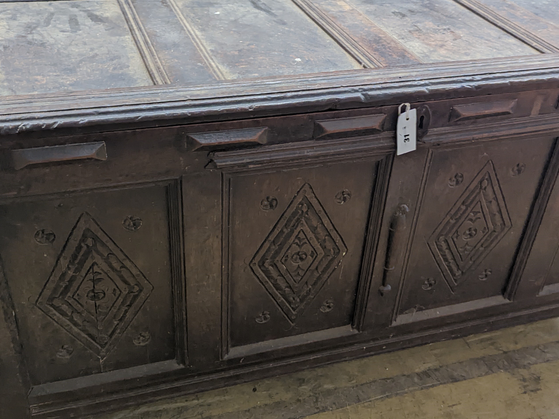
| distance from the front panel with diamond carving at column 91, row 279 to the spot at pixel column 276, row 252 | 35 cm |
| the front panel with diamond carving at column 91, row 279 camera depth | 153 cm |
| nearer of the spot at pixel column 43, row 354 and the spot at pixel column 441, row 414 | the spot at pixel column 43, row 354 |
